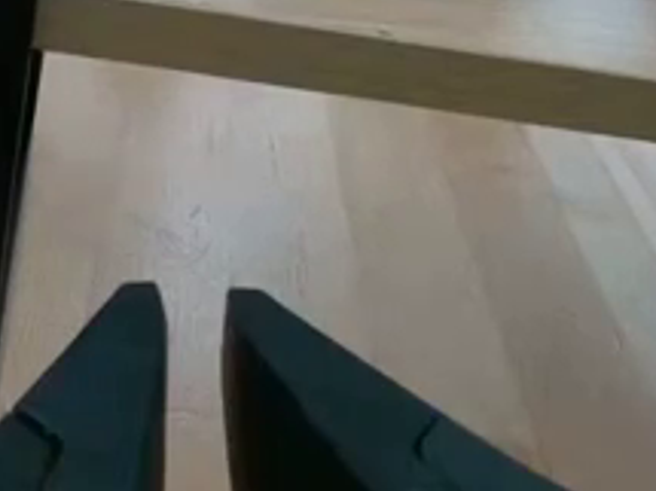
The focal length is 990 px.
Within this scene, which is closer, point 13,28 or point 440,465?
point 440,465

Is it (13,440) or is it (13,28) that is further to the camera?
(13,28)

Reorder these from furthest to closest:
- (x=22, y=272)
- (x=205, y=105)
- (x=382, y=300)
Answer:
(x=205, y=105)
(x=382, y=300)
(x=22, y=272)

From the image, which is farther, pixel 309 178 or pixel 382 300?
pixel 309 178

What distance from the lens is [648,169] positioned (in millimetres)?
484

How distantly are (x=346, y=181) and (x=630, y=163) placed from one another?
150mm

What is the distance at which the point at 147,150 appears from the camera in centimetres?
38.6

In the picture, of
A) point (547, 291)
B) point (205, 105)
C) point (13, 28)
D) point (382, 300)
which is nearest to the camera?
point (13, 28)

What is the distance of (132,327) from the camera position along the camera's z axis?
9.1 centimetres

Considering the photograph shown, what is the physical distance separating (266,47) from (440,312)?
0.209 m

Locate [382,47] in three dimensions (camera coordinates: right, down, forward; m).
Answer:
(0.008, -0.032, 0.162)

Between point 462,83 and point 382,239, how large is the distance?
0.701 feet

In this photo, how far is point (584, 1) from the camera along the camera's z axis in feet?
0.656

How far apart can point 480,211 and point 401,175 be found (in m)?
0.034

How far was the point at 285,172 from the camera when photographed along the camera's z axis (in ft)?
1.315

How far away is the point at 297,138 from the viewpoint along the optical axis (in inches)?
16.80

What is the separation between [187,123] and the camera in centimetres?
41.2

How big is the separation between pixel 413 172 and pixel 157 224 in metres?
0.125

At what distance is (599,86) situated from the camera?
17.4cm

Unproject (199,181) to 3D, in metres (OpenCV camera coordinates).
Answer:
(-0.050, -0.025, 0.378)

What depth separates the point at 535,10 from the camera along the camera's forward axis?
18.9 cm

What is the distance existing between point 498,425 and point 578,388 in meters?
0.037

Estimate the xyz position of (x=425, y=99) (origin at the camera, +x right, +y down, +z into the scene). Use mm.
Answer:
(15, -24, 169)
